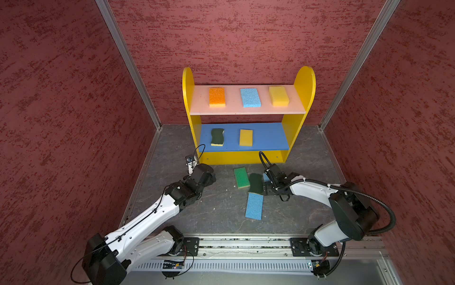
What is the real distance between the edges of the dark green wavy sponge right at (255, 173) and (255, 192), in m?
0.112
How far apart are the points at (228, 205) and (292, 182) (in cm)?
39.0
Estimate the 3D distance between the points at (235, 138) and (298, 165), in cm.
41.8
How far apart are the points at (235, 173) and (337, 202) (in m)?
0.586
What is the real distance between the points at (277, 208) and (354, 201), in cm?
42.3
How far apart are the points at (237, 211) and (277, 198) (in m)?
0.218
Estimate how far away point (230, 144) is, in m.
0.935
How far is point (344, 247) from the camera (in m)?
0.718
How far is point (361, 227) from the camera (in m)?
0.440
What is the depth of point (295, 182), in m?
0.617
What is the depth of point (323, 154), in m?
1.084
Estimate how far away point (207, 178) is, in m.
0.605
